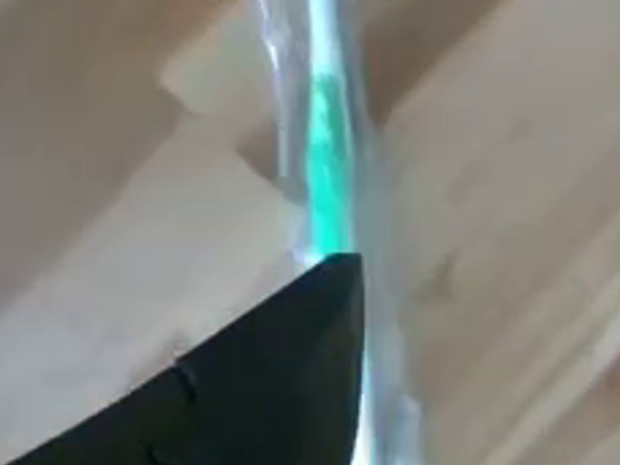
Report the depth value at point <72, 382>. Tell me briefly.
Point <72, 382> has a depth from the camera of 21.6 cm.
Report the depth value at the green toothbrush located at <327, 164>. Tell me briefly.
The green toothbrush located at <327, 164> has a depth from the camera of 20.6 cm.
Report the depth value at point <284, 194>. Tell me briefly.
Point <284, 194> has a depth from the camera of 20.7 cm.
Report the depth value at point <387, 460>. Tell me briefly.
Point <387, 460> has a depth from the camera of 22.9 cm.
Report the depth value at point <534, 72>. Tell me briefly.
Point <534, 72> has a depth from the camera of 20.3 cm.
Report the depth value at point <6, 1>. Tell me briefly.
Point <6, 1> has a depth from the camera of 19.0 cm.
